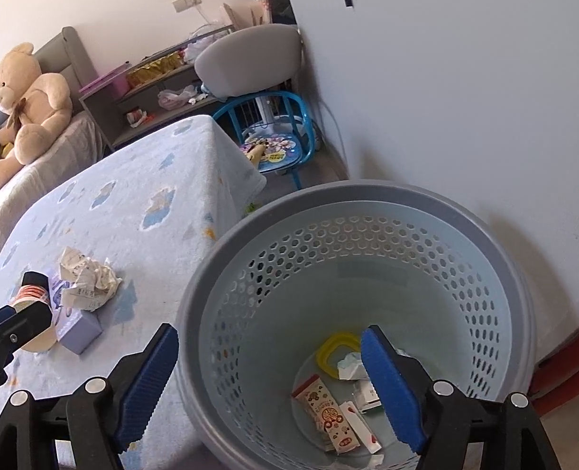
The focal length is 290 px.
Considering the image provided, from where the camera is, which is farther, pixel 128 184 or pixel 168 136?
pixel 168 136

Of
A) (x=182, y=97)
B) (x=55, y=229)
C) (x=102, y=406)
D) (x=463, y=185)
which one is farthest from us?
(x=182, y=97)

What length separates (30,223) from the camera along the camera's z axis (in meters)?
0.537

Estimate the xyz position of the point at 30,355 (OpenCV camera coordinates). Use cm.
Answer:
(-33.4, 15.1, 23.9)

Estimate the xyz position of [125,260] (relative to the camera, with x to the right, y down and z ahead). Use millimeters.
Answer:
(-200, 29, 315)

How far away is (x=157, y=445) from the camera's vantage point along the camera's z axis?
156mm

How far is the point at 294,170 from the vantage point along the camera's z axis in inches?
35.54

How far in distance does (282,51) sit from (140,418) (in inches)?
39.23

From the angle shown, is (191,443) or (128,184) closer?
(191,443)

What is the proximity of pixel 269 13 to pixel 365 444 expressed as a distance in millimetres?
1707

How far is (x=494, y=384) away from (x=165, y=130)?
2.389 ft

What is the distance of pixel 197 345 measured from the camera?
0.193 metres

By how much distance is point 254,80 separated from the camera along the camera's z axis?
0.876 m

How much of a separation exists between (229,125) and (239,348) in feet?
3.797

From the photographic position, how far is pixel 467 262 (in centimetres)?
22.2

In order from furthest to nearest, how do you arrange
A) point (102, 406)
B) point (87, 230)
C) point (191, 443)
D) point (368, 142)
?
1. point (368, 142)
2. point (87, 230)
3. point (191, 443)
4. point (102, 406)

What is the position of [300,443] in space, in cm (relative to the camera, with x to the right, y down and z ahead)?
(1.9, 27.0, 31.0)

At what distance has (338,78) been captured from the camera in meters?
0.669

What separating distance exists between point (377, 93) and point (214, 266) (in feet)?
1.466

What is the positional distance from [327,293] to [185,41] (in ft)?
3.996

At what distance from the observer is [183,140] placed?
525 millimetres

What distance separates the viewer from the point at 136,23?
51.47 inches

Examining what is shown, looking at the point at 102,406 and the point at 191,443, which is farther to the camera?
the point at 191,443
